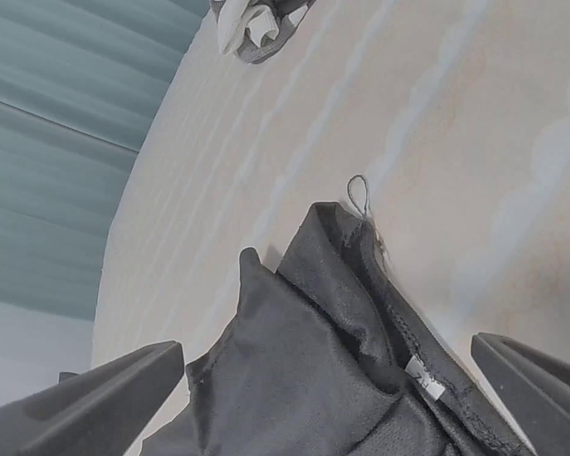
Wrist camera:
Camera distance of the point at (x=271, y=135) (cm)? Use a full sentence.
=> As far as I can tell, the point at (x=271, y=135) is 27.3 cm from the camera.
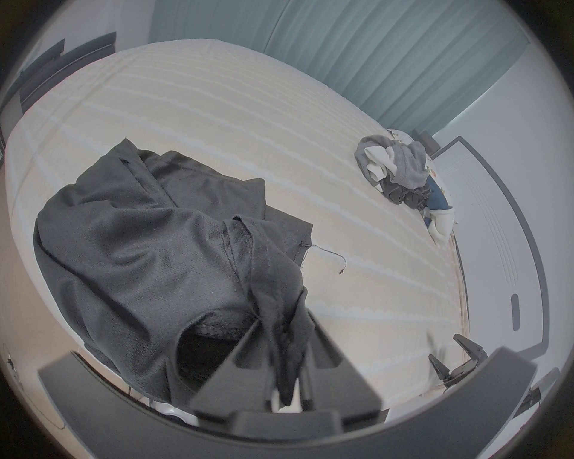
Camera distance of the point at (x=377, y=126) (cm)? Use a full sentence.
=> As far as I can tell, the point at (x=377, y=126) is 81.8 cm from the camera.
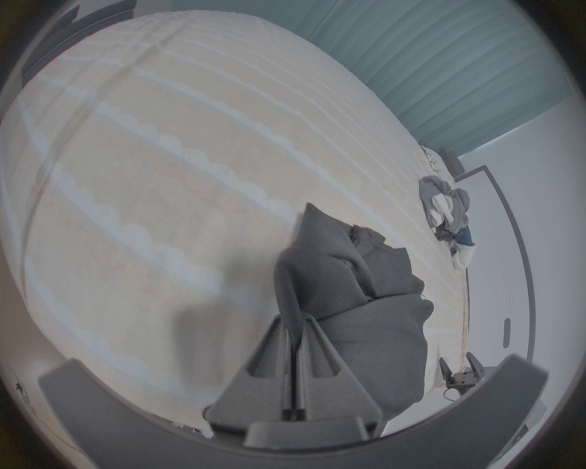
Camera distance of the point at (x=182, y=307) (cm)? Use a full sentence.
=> As far as I can tell, the point at (x=182, y=307) is 8.2 cm from the camera.
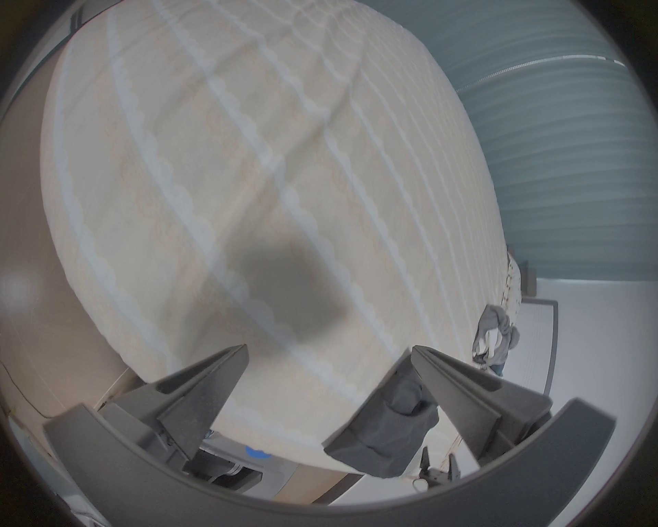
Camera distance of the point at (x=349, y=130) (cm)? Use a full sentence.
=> As far as I can tell, the point at (x=349, y=130) is 17.4 cm from the camera.
